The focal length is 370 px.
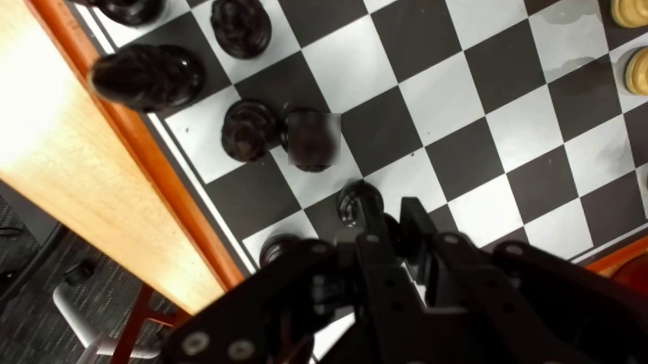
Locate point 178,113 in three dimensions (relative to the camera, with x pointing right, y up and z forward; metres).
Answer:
(-0.076, 0.036, 0.193)

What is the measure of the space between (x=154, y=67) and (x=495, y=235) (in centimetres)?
21.6

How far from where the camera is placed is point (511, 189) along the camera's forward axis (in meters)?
0.233

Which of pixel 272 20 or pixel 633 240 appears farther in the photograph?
pixel 633 240

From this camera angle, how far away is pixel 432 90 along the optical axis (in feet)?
0.683

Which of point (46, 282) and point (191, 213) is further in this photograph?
point (46, 282)

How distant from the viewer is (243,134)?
145 millimetres

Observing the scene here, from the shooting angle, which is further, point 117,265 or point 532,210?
point 117,265

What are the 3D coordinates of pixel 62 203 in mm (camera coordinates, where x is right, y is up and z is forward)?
(-153, -13, 217)

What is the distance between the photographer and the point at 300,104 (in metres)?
0.201

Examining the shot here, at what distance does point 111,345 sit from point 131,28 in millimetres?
1275

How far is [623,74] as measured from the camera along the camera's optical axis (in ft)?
0.719

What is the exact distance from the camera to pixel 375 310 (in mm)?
86

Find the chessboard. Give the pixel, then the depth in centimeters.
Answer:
(450,91), 21.0 centimeters

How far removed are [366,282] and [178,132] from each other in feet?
0.467

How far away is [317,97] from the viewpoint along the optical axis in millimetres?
201

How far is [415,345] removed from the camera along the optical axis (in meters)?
0.073

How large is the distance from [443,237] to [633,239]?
21.3cm
